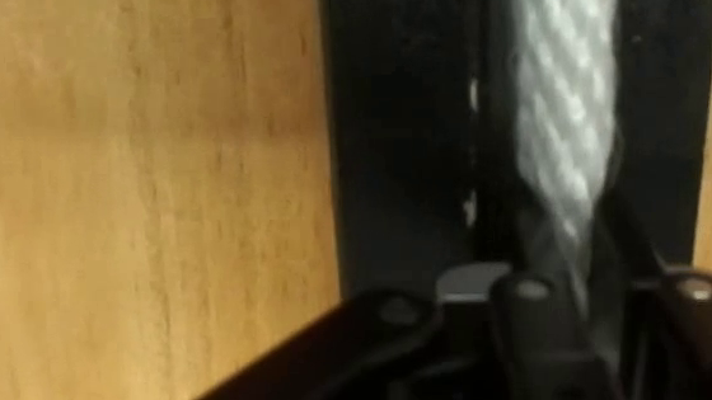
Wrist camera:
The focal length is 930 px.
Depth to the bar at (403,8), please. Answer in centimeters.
15.1
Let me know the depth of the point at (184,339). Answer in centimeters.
24.3
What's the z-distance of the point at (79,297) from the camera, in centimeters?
23.5
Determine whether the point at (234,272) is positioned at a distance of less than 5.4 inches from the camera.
No.
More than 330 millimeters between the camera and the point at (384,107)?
No.
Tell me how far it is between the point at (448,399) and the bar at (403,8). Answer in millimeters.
65
